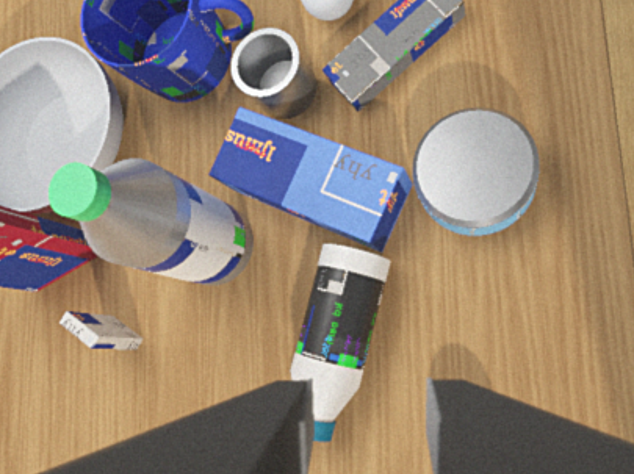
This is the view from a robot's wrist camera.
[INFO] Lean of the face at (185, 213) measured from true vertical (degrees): 0°
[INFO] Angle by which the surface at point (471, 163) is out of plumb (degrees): 90°
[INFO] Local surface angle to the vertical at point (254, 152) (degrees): 90°
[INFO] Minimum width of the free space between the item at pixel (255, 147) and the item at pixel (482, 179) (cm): 0.4 centimeters
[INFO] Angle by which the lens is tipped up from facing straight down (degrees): 21°
